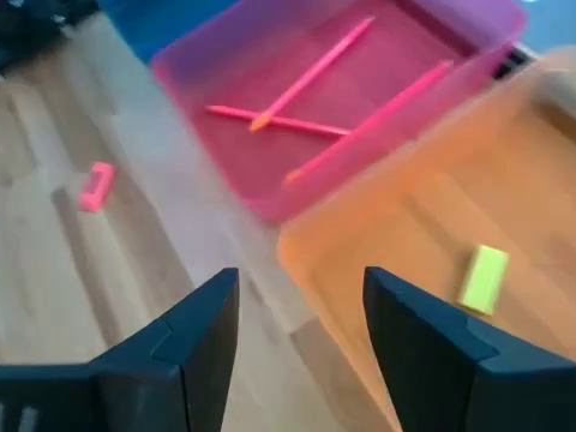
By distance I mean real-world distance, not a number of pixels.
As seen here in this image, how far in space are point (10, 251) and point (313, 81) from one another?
340 millimetres

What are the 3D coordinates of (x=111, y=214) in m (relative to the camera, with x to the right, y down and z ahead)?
(-0.169, -0.002, 0.361)

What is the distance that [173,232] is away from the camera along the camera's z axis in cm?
34.2

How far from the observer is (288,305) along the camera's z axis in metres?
0.302

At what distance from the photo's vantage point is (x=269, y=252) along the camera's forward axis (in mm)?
321

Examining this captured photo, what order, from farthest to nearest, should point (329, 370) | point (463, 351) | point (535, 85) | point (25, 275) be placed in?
1. point (25, 275)
2. point (535, 85)
3. point (329, 370)
4. point (463, 351)

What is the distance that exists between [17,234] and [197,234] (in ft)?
0.625

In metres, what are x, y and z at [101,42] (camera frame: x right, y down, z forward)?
(-0.229, -0.213, 0.462)

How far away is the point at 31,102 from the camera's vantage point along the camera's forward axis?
17.33 inches

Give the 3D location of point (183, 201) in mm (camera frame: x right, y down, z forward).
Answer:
(-97, -14, 353)

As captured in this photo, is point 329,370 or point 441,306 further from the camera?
point 329,370

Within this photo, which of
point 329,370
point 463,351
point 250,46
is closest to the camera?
point 463,351

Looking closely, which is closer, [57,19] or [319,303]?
[319,303]

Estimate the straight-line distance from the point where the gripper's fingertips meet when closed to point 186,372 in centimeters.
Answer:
5.5

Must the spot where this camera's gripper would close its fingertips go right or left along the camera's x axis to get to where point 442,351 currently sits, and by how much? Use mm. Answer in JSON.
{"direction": "right", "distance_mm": 21}

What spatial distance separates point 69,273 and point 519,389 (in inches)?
14.63

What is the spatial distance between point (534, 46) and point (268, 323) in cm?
33.9

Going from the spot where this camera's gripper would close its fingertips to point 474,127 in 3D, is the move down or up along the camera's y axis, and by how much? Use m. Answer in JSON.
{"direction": "up", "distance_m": 0.088}

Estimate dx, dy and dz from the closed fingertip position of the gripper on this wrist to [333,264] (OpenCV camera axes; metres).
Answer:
(0.030, 0.019, 0.199)

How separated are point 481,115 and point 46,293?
0.392m

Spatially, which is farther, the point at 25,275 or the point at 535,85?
the point at 25,275

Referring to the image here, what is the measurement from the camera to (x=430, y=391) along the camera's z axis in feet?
0.235

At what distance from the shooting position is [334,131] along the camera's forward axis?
35.2 centimetres

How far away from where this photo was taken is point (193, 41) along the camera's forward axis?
352 millimetres

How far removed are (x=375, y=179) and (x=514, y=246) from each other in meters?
0.118

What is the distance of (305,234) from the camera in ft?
0.923

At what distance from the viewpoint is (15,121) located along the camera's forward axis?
0.432m
